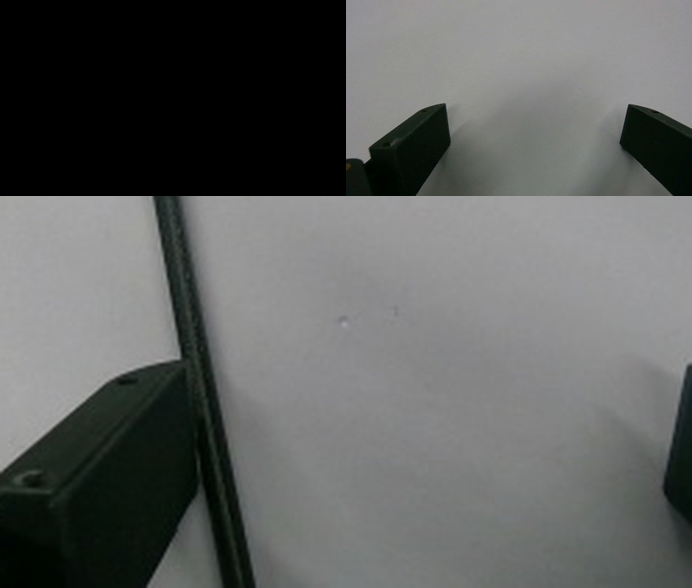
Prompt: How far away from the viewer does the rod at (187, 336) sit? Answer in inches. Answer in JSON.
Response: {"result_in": 5}

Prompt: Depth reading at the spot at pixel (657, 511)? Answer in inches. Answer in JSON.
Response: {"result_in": 4}

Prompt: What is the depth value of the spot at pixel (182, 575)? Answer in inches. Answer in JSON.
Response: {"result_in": 4}

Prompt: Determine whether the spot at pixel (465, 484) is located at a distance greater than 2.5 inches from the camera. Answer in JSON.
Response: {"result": true}

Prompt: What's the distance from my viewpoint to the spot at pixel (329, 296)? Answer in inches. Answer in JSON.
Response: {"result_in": 5}

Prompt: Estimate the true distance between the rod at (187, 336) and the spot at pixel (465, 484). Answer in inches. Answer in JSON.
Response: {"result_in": 2}

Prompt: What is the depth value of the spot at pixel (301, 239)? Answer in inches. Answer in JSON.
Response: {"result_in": 5}

